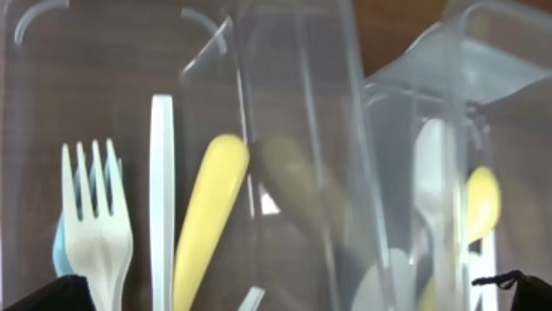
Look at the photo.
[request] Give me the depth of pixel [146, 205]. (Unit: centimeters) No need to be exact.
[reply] Estimated at 24cm.
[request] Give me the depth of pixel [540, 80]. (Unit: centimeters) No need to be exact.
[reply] Estimated at 28cm.
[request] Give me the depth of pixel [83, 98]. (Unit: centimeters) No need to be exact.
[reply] Estimated at 23cm.
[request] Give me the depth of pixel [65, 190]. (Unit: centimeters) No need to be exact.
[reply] Estimated at 21cm.
